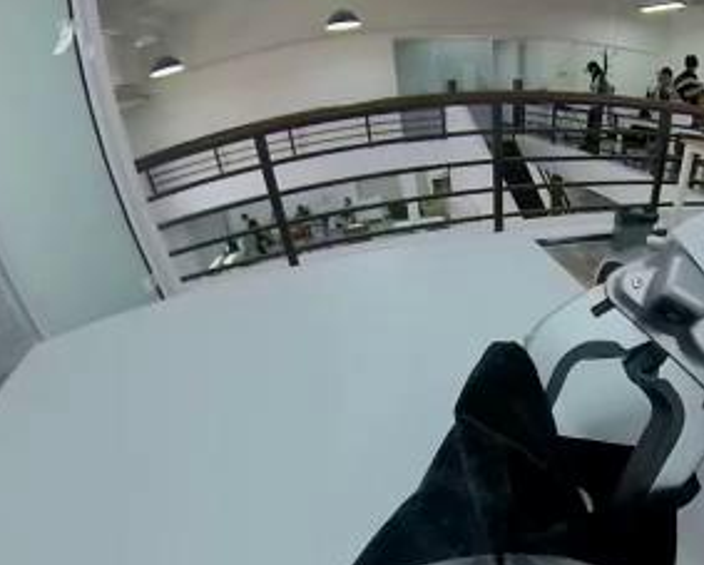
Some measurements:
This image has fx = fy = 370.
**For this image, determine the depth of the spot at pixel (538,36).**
approximately 4.89 m

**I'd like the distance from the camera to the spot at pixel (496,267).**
approximately 0.54 m

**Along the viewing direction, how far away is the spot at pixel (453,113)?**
approximately 3.81 m

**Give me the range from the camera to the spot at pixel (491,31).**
approximately 4.88 m

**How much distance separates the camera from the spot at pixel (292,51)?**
approximately 4.70 m

